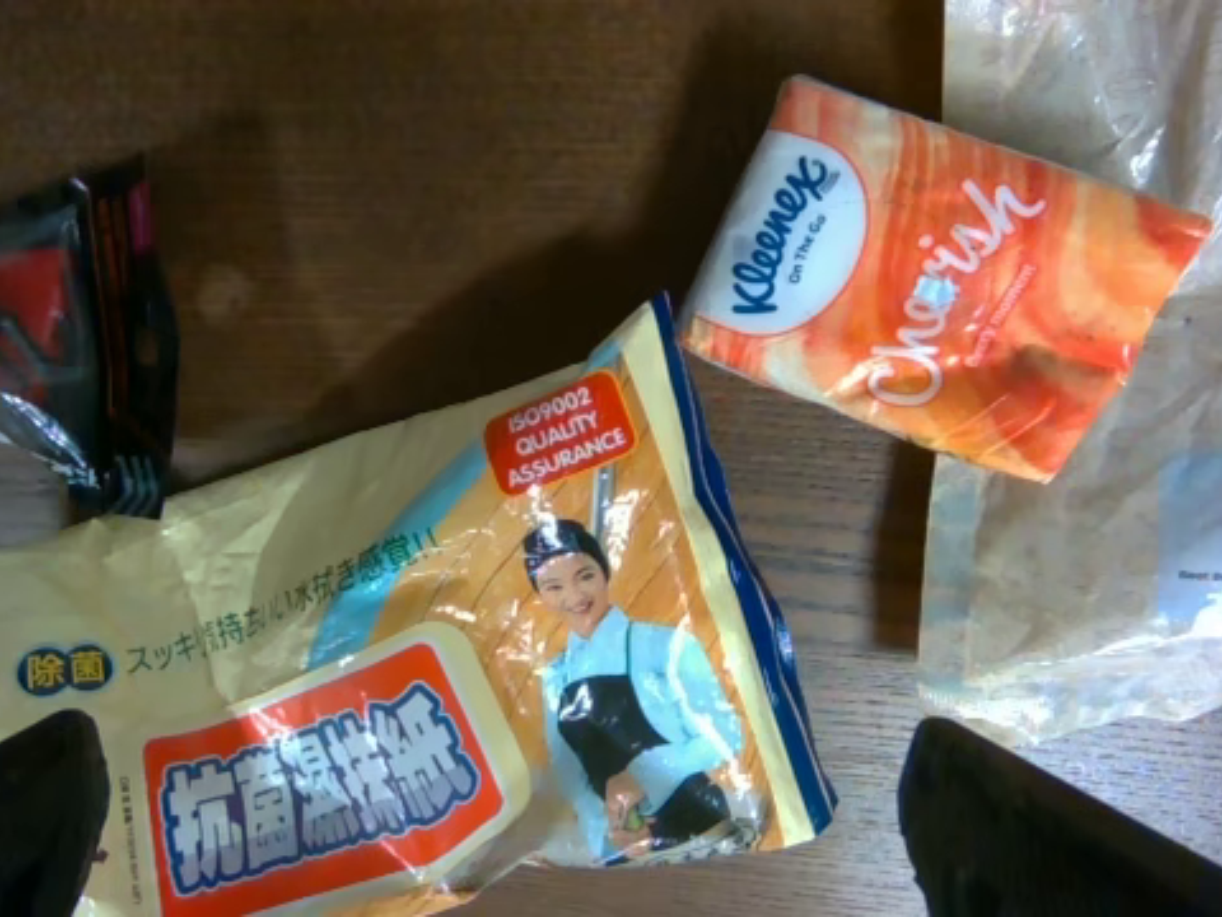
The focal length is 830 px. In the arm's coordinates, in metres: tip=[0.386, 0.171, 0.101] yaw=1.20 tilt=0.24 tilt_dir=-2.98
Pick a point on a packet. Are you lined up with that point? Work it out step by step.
Packet: pixel (933, 284)
Spot straight below the gripper: (546, 547)
Offset right in the picture ≈ 0.069 m
Offset up in the picture ≈ 0.052 m
Picture right, in the arm's axes = (cos(yaw), sin(yaw)) = (cos(1.20), sin(1.20)) = (0.362, 0.932)
Picture up, in the arm's axes = (-sin(yaw), cos(yaw)) = (-0.932, 0.362)
Move = offset right × picture right + offset up × picture up = 0.069 × (0.362, 0.932) + 0.052 × (-0.932, 0.362) = (-0.023, 0.083) m
New position = tip + move = (0.386, 0.171) + (-0.023, 0.083) = (0.363, 0.254) m
Length of the move = √((-0.023)² + 0.083²) = 0.086 m
Lined up (within 0.02 m)? 0.086 ≥ 0.02, so no
